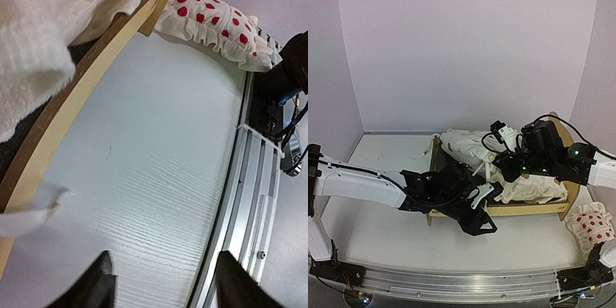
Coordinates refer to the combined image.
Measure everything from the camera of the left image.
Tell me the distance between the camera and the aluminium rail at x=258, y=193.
10.8 inches.

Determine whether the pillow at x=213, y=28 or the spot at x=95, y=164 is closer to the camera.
The spot at x=95, y=164.

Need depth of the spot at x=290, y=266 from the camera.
10.2 inches.

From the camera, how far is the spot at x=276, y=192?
11.3 inches.

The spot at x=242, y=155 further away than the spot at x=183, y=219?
Yes.

